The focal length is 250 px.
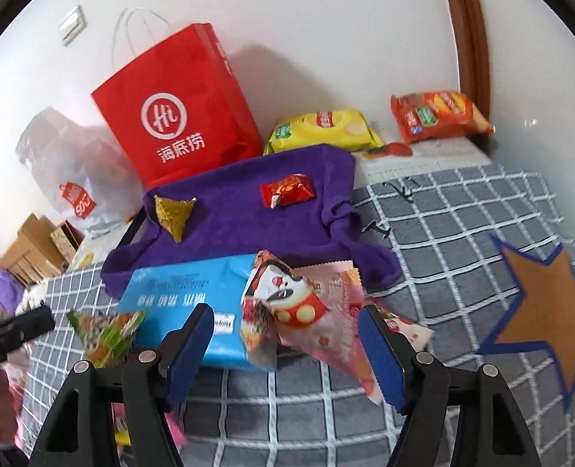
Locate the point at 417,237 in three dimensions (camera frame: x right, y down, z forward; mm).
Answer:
(128, 3, 219)

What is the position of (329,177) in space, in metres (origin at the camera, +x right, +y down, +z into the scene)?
(0.050, -0.068, 0.287)

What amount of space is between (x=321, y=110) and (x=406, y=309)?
408 millimetres

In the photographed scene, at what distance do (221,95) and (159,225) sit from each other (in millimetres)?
224

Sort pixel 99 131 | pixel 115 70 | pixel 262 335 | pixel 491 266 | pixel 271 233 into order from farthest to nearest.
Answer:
1. pixel 99 131
2. pixel 115 70
3. pixel 271 233
4. pixel 491 266
5. pixel 262 335

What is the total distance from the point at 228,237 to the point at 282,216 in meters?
0.072

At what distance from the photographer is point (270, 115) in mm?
452

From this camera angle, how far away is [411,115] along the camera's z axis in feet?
1.142

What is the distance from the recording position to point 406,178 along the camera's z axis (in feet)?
0.905

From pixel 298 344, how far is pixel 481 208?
9.84 inches

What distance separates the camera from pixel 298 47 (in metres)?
0.361

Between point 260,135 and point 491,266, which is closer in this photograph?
point 491,266

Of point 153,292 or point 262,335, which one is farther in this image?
point 153,292

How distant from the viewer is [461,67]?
332mm

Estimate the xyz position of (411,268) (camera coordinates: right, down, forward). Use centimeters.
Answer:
(11.1, 3.1, 19.8)

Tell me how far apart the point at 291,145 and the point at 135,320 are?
0.320 metres

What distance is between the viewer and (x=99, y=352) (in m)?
0.123

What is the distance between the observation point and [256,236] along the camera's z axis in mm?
283

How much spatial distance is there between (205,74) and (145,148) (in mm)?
177

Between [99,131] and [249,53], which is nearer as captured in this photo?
[249,53]

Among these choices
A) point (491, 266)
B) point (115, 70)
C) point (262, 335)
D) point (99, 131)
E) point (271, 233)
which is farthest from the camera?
point (99, 131)

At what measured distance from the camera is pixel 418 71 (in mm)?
368

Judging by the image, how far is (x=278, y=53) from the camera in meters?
0.369
